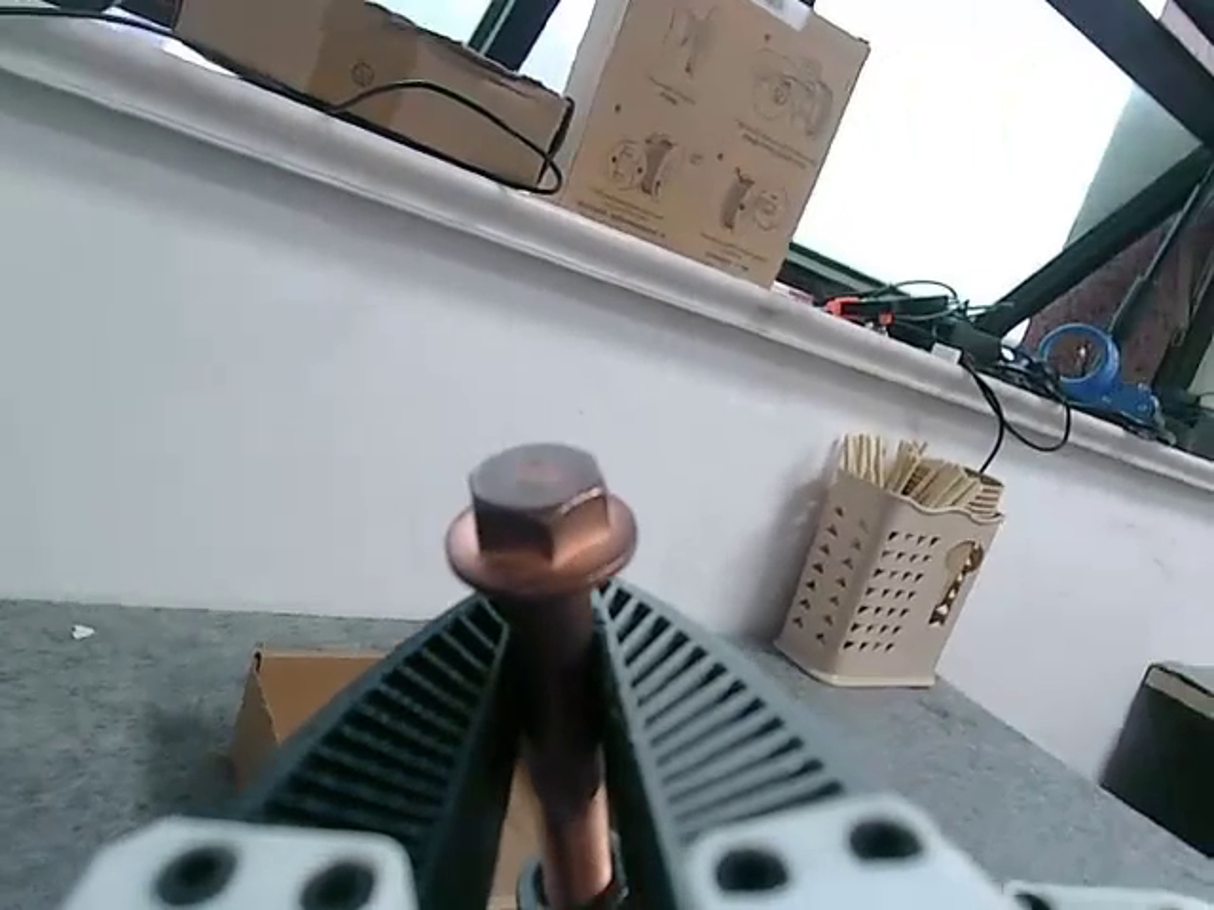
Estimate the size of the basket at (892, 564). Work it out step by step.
True size ≈ 15.7 cm
Edges: (852, 685), (916, 503)
Apparent size = sqrt((916 - 852)^2 + (685 - 503)^2) = 193 px
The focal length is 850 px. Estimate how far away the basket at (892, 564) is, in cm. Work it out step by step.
Depth = focal length * true size / apparent size = 850 * 15.7 / 193 = 69.1 cm
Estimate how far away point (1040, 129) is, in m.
1.795
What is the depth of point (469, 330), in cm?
49.2
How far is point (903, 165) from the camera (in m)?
1.678
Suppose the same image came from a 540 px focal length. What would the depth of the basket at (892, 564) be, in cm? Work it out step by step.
Depth = focal length * true size / apparent size = 540 * 15.7 / 193 = 43.9 cm
